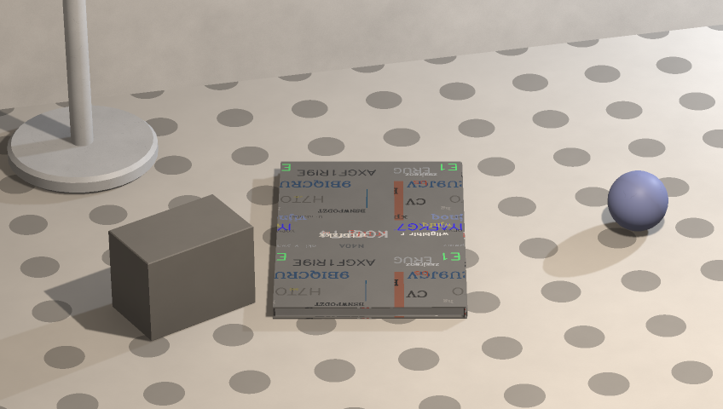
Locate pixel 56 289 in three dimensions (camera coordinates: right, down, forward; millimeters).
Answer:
(-210, 58, 2263)

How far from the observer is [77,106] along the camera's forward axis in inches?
93.81

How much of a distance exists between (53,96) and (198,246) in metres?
0.662

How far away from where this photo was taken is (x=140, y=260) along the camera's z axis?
2.183 metres

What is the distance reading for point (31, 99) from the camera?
282.2 cm

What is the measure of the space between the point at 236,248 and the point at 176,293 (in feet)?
0.168

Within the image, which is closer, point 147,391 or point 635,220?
point 147,391

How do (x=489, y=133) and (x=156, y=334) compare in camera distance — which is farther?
(x=489, y=133)

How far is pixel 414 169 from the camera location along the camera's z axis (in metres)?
2.377

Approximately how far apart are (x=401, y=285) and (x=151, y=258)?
0.593 feet

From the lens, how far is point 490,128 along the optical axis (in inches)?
96.33

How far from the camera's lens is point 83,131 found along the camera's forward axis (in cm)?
239.4

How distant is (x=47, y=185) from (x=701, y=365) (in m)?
0.504

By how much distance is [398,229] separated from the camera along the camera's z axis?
230.8cm

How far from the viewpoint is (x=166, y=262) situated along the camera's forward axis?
85.96 inches

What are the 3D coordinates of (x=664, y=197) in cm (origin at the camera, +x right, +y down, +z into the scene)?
(21.2, -0.5, 230.5)
